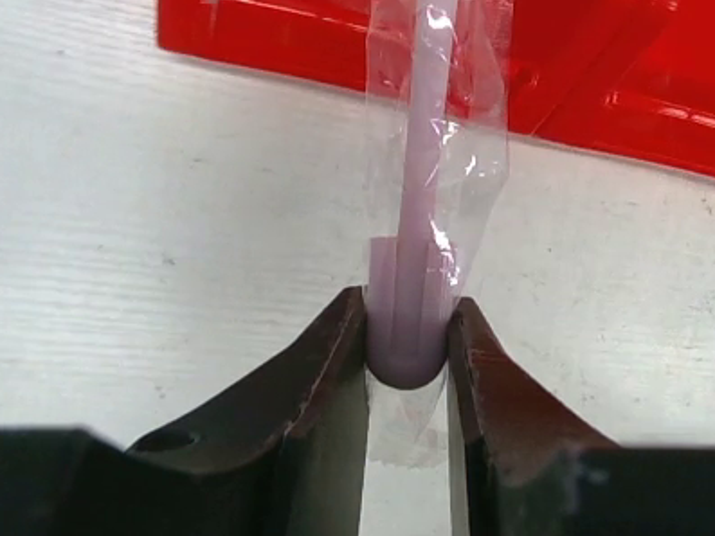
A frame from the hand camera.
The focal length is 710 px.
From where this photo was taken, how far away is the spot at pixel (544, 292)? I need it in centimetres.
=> 27.6 centimetres.
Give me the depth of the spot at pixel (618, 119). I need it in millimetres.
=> 217 millimetres.
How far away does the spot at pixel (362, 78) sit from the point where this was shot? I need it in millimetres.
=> 210 millimetres.
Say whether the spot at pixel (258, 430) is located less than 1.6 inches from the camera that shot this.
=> No.
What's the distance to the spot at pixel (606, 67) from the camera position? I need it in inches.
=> 7.7 inches.
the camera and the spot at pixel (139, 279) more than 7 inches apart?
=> Yes.
